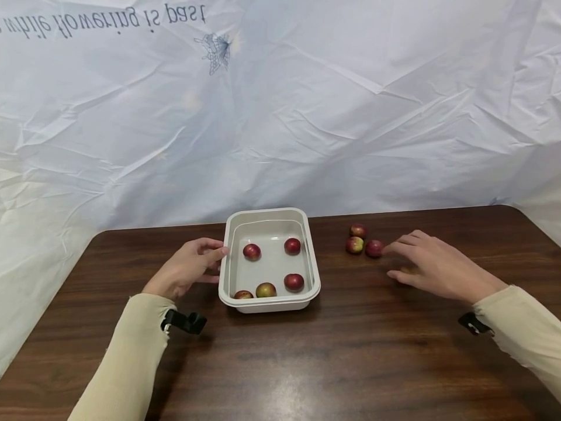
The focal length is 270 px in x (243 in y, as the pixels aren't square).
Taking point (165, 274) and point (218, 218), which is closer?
point (165, 274)

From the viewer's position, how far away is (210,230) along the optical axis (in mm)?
756

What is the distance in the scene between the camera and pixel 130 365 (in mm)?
322

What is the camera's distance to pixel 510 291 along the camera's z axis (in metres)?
0.327

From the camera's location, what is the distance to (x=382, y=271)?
0.527 metres

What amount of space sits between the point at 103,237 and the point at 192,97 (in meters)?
0.469

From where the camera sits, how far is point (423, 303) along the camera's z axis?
467 mm

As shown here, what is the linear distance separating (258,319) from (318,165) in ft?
1.058

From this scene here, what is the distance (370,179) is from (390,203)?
109 millimetres

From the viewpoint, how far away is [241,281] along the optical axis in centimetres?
50.8

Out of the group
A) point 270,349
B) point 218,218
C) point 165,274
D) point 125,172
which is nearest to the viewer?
point 165,274

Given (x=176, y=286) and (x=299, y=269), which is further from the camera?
(x=299, y=269)

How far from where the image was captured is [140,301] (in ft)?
1.156

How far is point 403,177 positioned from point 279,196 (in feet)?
0.840

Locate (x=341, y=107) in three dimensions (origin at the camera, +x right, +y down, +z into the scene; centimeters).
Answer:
(9.2, -17.4, 41.3)

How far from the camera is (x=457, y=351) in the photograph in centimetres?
41.0

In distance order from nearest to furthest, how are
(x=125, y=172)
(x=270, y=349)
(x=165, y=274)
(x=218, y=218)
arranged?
1. (x=165, y=274)
2. (x=270, y=349)
3. (x=125, y=172)
4. (x=218, y=218)

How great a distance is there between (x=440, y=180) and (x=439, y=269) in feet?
0.815

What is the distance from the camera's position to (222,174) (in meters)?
0.553

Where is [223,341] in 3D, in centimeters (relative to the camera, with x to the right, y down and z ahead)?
(-9.2, 23.6, 43.8)

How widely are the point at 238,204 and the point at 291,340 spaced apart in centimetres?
31.6

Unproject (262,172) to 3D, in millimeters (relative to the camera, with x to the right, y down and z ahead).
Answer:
(-36, -83, 529)

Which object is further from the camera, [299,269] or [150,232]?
[150,232]
